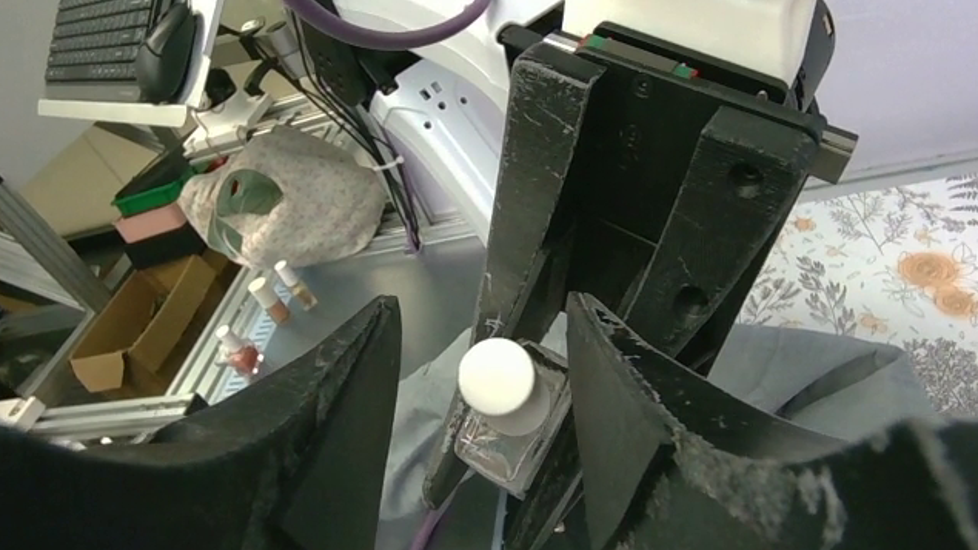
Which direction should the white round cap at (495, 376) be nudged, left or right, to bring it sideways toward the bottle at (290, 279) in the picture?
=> left
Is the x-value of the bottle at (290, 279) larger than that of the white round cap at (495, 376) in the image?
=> no
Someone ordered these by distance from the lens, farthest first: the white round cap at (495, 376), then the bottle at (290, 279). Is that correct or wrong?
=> wrong
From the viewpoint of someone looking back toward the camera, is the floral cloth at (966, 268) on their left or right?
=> left
